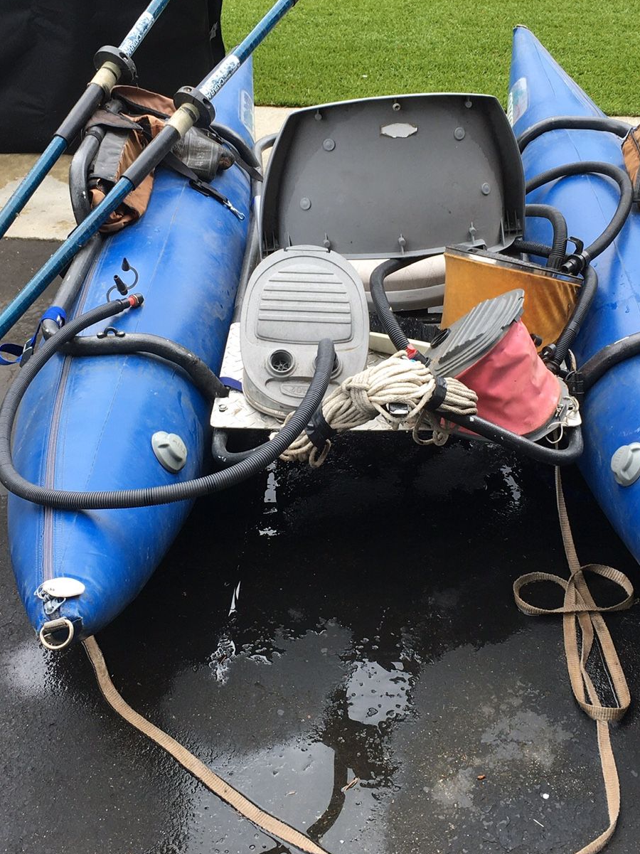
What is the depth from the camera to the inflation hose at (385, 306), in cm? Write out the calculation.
Edges: (412, 256), (396, 349)
Real size across the view ≈ 28.1 cm
Size in pixels = √((412 − 396)² + (349 − 256)²) = 94 px
Focal length ≈ 940 px
Distance from the camera = focal length × real size ÷ size in pixels = 940 × 28.1 ÷ 94 = 281.0 cm
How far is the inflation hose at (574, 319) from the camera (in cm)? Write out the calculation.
Edges: (595, 271), (551, 366)
Real size across the view ≈ 32.4 cm
Size in pixels = √((595 − 551)² + (366 − 271)²) = 105 px
Distance from the camera = focal length × real size ÷ size in pixels = 940 × 32.4 ÷ 105 = 290.1 cm
